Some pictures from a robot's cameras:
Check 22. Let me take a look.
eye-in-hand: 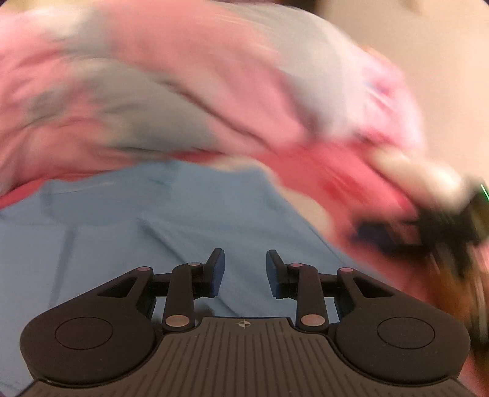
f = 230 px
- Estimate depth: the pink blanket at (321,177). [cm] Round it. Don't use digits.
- thirty-six centimetres
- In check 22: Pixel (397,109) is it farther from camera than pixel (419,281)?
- yes
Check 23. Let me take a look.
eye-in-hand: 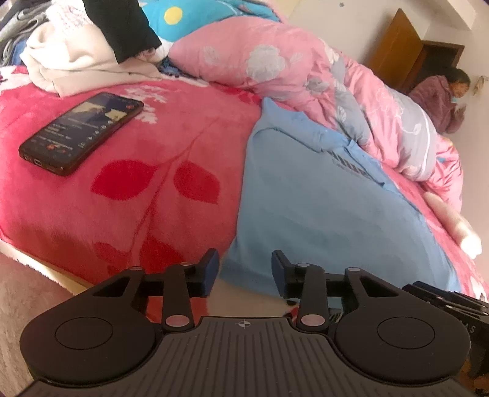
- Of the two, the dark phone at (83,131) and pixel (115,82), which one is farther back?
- pixel (115,82)
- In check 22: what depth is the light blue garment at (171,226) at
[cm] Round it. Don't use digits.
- twenty-two centimetres
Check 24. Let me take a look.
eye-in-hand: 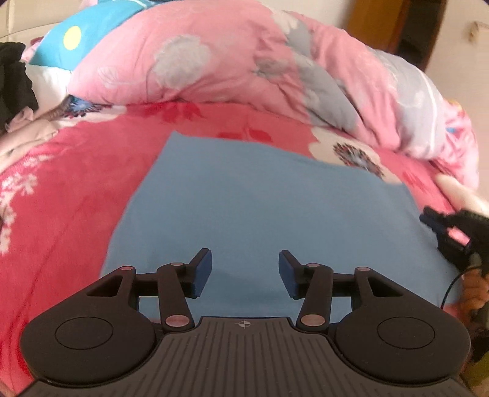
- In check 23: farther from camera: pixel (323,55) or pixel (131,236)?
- pixel (323,55)
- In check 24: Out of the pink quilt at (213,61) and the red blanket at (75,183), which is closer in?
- the red blanket
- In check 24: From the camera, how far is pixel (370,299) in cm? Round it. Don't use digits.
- seven centimetres
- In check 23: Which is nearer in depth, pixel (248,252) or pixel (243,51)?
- pixel (248,252)
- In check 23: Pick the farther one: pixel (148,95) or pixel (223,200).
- pixel (148,95)
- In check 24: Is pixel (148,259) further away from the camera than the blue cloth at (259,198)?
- no
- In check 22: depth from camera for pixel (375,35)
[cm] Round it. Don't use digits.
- one hundred three centimetres
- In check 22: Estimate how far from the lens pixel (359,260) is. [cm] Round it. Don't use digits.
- twenty-one centimetres
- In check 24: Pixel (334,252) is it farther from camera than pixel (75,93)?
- no
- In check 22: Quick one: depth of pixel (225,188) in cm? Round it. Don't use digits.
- twenty-eight centimetres
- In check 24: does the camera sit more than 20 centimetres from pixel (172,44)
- yes
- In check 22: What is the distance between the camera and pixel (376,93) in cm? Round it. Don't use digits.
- forty-four centimetres
